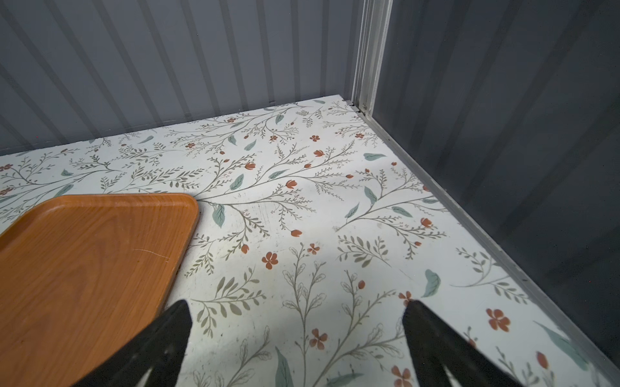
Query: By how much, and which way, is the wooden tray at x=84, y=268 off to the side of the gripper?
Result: 0.222 m left
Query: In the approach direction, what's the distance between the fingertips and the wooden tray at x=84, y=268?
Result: 0.100 m
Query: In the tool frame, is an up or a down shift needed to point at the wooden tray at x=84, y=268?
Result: down
